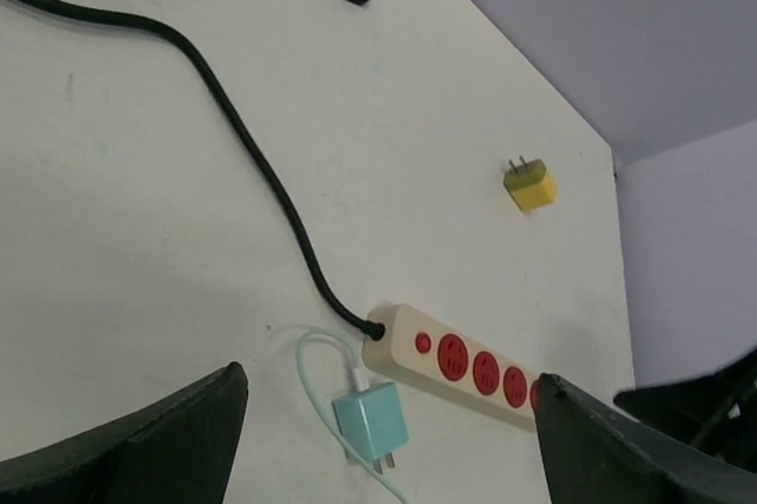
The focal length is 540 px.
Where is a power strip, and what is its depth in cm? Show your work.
Position in the image: (423, 355)
Edges: (442, 396), (465, 338)
Size in the image = √((465 - 442)² + (396 - 338)²) = 62 px
True size ≈ 4.9 cm
Distance from the camera = focal length · true size / size in the image = 540 · 4.9 / 62 = 42.7 cm
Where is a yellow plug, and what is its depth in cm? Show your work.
Position in the image: (528, 182)
Edges: (520, 165), (540, 206)
Size in the image = √((540 - 520)² + (206 - 165)²) = 46 px
True size ≈ 4.9 cm
Distance from the camera = focal length · true size / size in the image = 540 · 4.9 / 46 = 57.5 cm
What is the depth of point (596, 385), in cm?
67.8
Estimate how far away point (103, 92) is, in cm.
27.9
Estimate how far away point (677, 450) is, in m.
0.09
